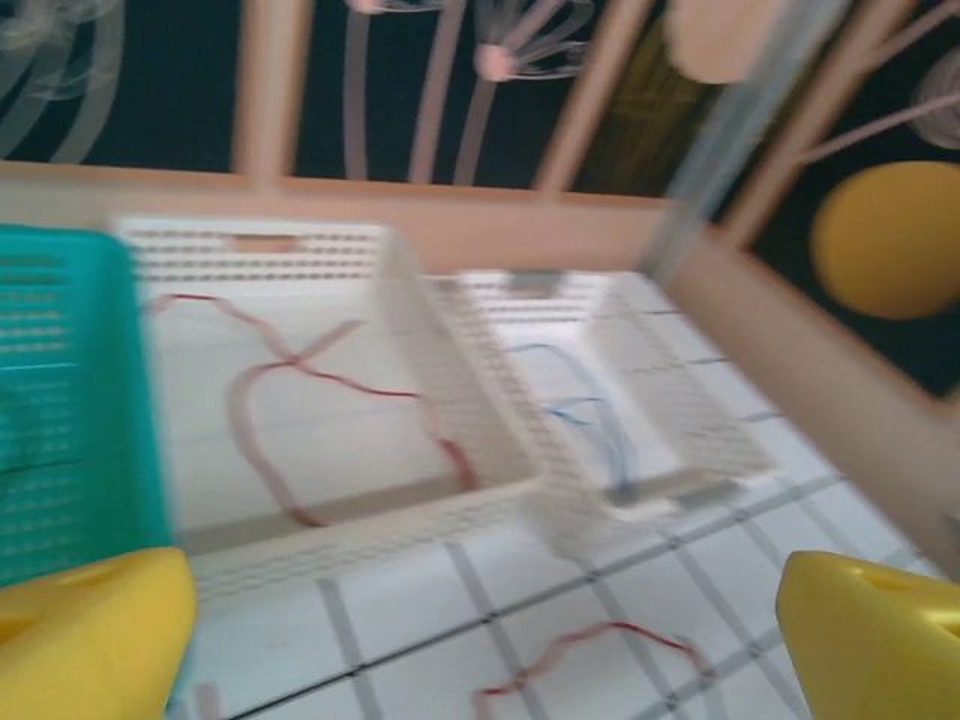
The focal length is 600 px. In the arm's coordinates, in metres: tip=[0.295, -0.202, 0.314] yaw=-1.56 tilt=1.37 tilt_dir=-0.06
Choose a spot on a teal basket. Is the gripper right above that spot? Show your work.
Teal basket: pixel (81, 491)
Going straight down, the gripper lands: below the image
Offset right in the image: about -0.179 m
Offset up in the image: about 0.201 m
Image right, in the arm's axes = (cos(yaw), sin(yaw)) = (cos(-1.56), sin(-1.56)) = (0.011, -1.000)
Image up, in the arm's axes = (-sin(yaw), cos(yaw)) = (1.000, 0.011)
Move = offset right * image right + offset up * image up = -0.179 * (0.011, -1.000) + 0.201 * (1.000, 0.011) = (0.199, 0.181) m
New position = tip + move = (0.295, -0.202) + (0.199, 0.181) = (0.494, -0.021) m
Distance to move = sqrt(0.199^2 + 0.181^2) = 0.269 m
Lined up (within 0.02 m)? 0.269 >= 0.02, so no
